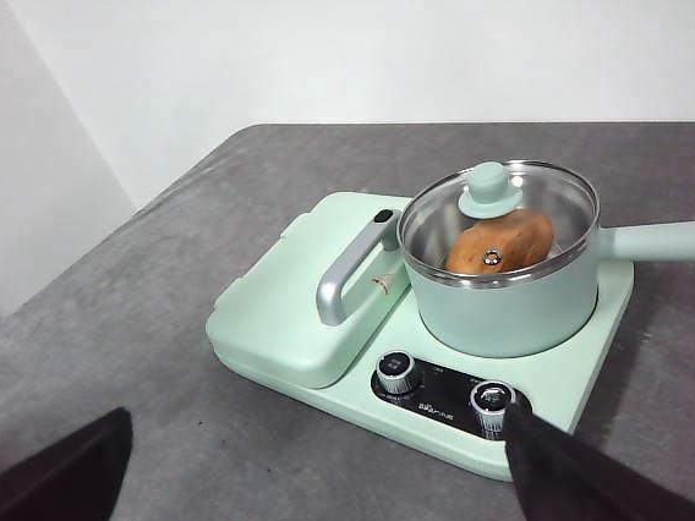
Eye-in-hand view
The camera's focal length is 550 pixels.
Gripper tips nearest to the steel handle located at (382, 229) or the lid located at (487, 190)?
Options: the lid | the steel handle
the lid
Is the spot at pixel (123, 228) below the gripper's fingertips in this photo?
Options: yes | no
no
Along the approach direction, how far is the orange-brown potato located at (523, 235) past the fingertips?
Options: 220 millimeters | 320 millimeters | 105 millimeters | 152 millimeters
320 millimeters
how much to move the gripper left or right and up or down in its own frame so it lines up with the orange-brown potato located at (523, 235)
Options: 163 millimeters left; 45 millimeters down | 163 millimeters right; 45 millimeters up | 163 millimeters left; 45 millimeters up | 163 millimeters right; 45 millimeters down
163 millimeters right; 45 millimeters down
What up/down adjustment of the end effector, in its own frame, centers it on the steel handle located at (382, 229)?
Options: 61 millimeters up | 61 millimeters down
61 millimeters down
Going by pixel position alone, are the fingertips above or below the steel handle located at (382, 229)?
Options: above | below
below
